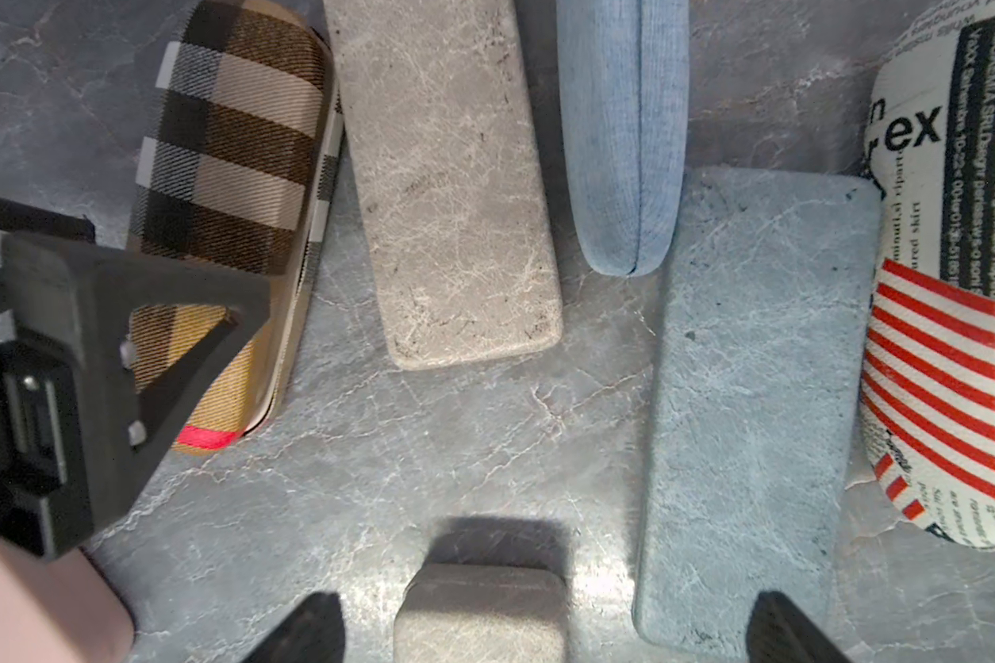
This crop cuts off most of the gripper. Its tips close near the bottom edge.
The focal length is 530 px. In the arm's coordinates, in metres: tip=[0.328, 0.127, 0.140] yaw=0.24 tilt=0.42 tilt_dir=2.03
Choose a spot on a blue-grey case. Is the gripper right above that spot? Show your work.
Blue-grey case: at (755, 398)
Where the gripper would land: (573, 435)
Offset right in the image ≈ 0.064 m
Offset up in the image ≈ 0.022 m
Image right, in the arm's axes = (cos(yaw), sin(yaw)) = (cos(0.24), sin(0.24)) = (0.971, 0.238)
Image up, in the arm's axes = (-sin(yaw), cos(yaw)) = (-0.238, 0.971)
Move = offset right × image right + offset up × image up = 0.064 × (0.971, 0.238) + 0.022 × (-0.238, 0.971) = (0.057, 0.037) m
New position = tip + move = (0.328, 0.127) + (0.057, 0.037) = (0.385, 0.164) m
Length of the move = √(0.057² + 0.037²) = 0.068 m
Lined up (within 0.02 m)? 0.068 ≥ 0.02, so no
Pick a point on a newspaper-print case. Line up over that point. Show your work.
Newspaper-print case: at (970, 272)
Where the gripper would land: (573, 435)
Offset right in the image ≈ 0.119 m
Offset up in the image ≈ 0.061 m
Image right, in the arm's axes = (cos(yaw), sin(yaw)) = (cos(0.24), sin(0.24)) = (0.971, 0.238)
Image up, in the arm's axes = (-sin(yaw), cos(yaw)) = (-0.238, 0.971)
Move = offset right × image right + offset up × image up = 0.119 × (0.971, 0.238) + 0.061 × (-0.238, 0.971) = (0.101, 0.088) m
New position = tip + move = (0.328, 0.127) + (0.101, 0.088) = (0.429, 0.215) m
Length of the move = √(0.101² + 0.088²) = 0.134 m
Lined up to begin with (within 0.02 m)? 0.134 ≥ 0.02, so no
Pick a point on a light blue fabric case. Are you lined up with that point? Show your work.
Light blue fabric case: at (621, 58)
Where the gripper would land: (573, 435)
Offset right in the image ≈ 0.016 m
Offset up in the image ≈ 0.120 m
Image right, in the arm's axes = (cos(yaw), sin(yaw)) = (cos(0.24), sin(0.24)) = (0.971, 0.238)
Image up, in the arm's axes = (-sin(yaw), cos(yaw)) = (-0.238, 0.971)
Move = offset right × image right + offset up × image up = 0.016 × (0.971, 0.238) + 0.120 × (-0.238, 0.971) = (-0.013, 0.120) m
New position = tip + move = (0.328, 0.127) + (-0.013, 0.120) = (0.315, 0.247) m
Length of the move = √((-0.013)² + 0.120²) = 0.121 m
Lined up (within 0.02 m)? 0.121 ≥ 0.02, so no
